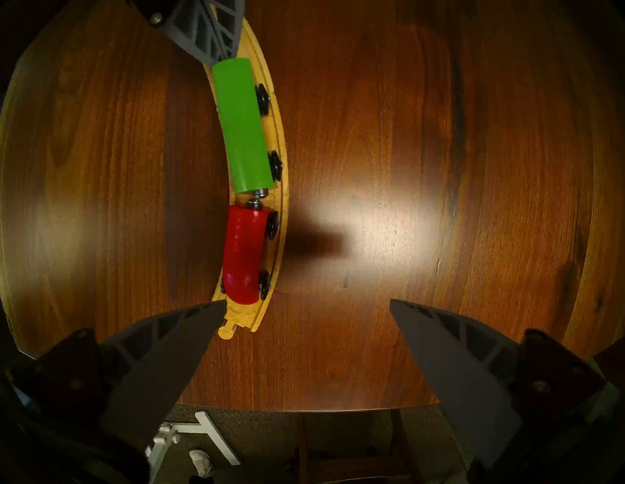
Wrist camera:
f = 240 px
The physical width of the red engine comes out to 2.2 centimeters.
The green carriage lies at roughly 11.9 centimeters from the camera.
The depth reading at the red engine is 13.5 centimeters.
